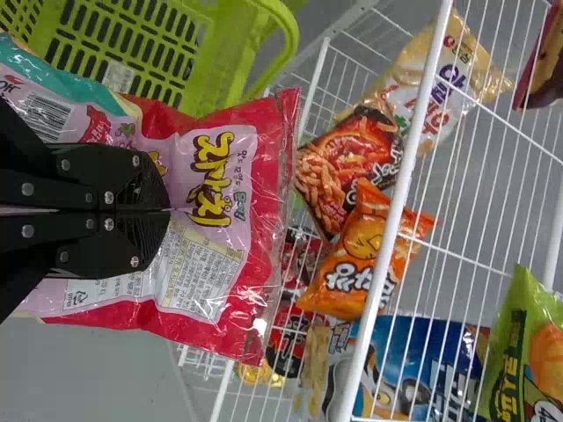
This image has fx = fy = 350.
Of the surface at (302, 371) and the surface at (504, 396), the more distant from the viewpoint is the surface at (302, 371).
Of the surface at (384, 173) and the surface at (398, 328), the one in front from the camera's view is the surface at (398, 328).
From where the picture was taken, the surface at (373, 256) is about 54.3 cm away.
